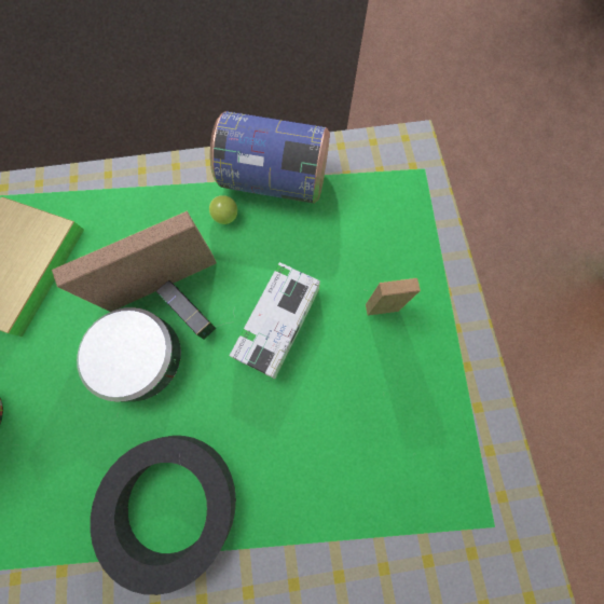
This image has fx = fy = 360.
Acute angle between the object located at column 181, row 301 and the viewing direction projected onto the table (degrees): 46
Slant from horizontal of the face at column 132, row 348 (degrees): 0
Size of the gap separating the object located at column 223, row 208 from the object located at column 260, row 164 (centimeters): 0.8
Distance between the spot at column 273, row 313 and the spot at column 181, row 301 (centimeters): 8.9
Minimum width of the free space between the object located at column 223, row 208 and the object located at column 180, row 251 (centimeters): 2.8
